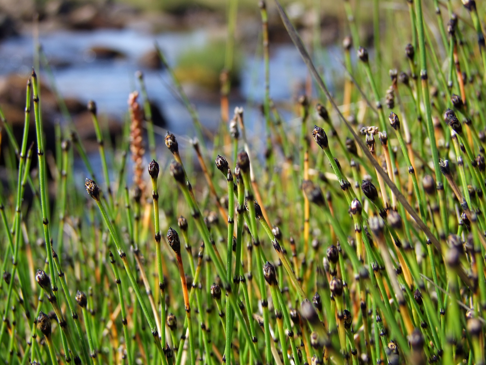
the clump of vegetation at (206, 66) camera range:
2.1 m.
